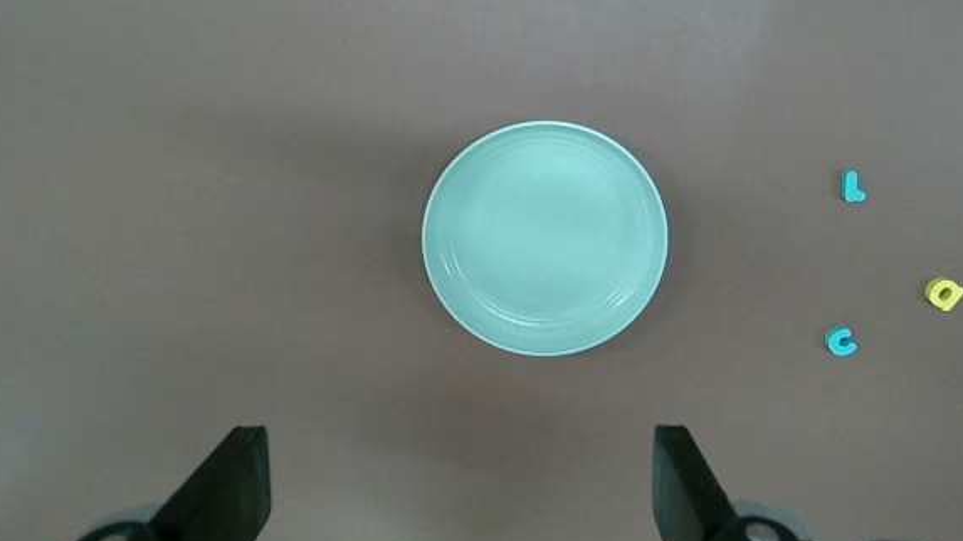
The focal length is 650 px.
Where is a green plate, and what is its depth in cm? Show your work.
Pixel: (545, 220)
Opposite edges: (422, 238), (666, 238)
Size in the image = 666 - 422 = 244 px
Actual size: about 19.6 cm
Distance from the camera = focal length * actual size / size in the image = 650 * 19.6 / 244 = 52.2 cm
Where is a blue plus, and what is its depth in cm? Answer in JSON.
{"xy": [837, 338], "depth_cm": 55.5}
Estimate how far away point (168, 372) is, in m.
0.59
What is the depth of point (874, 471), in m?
0.59
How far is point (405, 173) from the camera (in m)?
0.54
